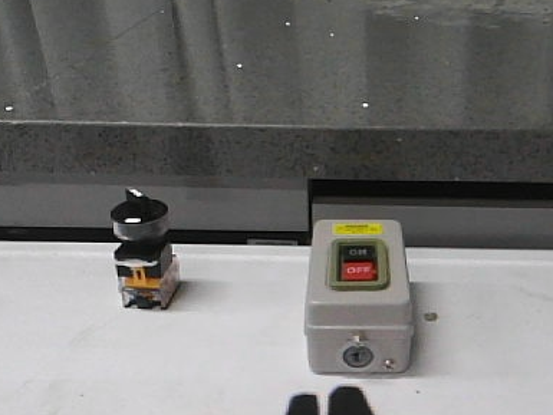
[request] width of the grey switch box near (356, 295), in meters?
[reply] 0.057 m
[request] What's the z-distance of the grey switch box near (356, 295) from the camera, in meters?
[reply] 0.379 m
